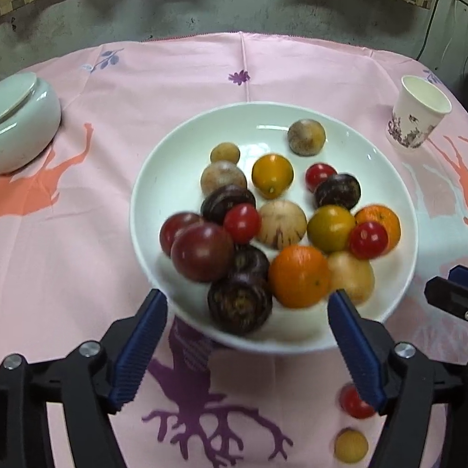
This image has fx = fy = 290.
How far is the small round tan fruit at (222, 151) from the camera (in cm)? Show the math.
Actual size ≈ 2.7 cm
Endpoints: (211, 151), (240, 153)
Apparent size = sqrt((240 - 211)^2 + (153 - 151)^2) = 29 px
Distance from the camera = focal length * actual size / apparent size = 290 * 2.7 / 29 = 27.0 cm
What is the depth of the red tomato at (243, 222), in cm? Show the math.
Actual size ≈ 2.6 cm
Endpoints: (232, 208), (253, 236)
Apparent size = sqrt((253 - 232)^2 + (236 - 208)^2) = 35 px
Distance from the camera = focal length * actual size / apparent size = 290 * 2.6 / 35 = 21.5 cm
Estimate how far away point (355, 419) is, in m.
0.17
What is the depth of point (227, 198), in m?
0.22
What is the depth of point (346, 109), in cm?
35.2
